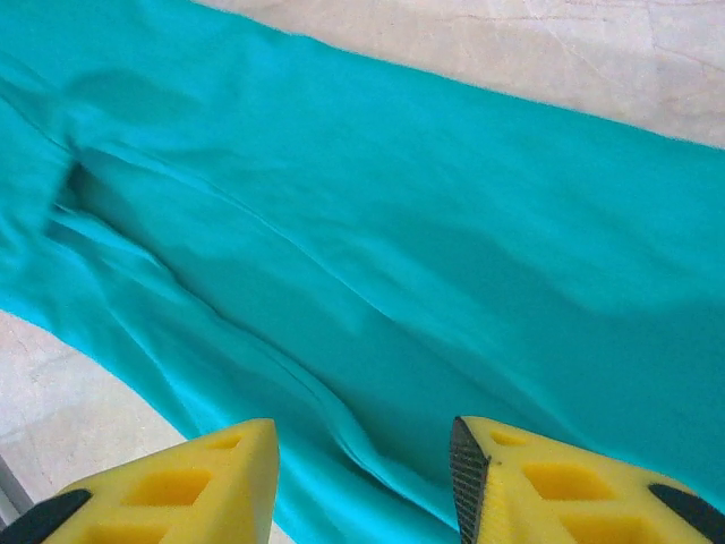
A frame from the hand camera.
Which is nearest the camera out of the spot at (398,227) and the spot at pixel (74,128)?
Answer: the spot at (398,227)
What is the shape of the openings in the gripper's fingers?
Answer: The openings are roughly four-sided, with straight edges.
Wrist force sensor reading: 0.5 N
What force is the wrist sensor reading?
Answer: 0.5 N
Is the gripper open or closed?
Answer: The gripper is open, with a gap between its two fingers.
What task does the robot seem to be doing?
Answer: It seems to be handling a piece of cloth, perhaps to fold it or straighten it.
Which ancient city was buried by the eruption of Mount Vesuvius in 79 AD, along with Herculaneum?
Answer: Pompeii was buried by the eruption along with Herculaneum.
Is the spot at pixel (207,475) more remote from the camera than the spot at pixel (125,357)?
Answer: no
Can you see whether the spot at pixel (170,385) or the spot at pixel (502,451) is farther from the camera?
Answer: the spot at pixel (170,385)
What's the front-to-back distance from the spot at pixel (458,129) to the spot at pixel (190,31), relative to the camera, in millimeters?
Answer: roughly 64 millimetres
